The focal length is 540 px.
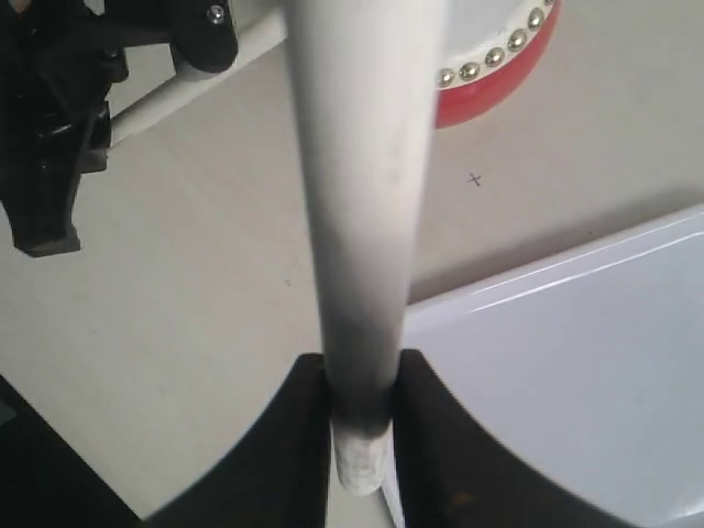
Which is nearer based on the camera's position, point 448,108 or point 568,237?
point 448,108

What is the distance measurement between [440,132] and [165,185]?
18.5 cm

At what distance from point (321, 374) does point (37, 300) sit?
1.112 ft

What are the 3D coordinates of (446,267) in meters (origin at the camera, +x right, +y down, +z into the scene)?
(0.061, 0.016, 0.344)

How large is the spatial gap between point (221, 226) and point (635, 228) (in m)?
0.26

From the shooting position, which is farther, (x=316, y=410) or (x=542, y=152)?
(x=542, y=152)

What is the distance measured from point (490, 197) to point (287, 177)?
0.13 m

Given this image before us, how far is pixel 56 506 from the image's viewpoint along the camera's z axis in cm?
36.9

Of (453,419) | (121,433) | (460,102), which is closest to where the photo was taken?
(453,419)

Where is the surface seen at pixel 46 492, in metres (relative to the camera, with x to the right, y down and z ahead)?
(-0.205, 0.168, 0.370)

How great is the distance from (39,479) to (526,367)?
0.33 metres

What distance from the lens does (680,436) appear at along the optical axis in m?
0.33

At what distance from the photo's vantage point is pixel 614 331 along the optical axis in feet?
1.09

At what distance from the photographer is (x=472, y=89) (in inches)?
10.17

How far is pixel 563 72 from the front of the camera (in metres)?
0.34

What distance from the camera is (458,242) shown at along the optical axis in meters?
0.34

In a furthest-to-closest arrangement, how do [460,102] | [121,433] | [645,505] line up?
[121,433] > [645,505] > [460,102]

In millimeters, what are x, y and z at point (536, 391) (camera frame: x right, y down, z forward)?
(115, 91, 336)

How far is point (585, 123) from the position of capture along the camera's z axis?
33.7cm

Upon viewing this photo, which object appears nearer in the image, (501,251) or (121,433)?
(501,251)

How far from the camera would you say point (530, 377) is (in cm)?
33.6

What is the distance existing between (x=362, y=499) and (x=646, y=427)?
17.9cm

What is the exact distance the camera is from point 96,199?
0.37 meters
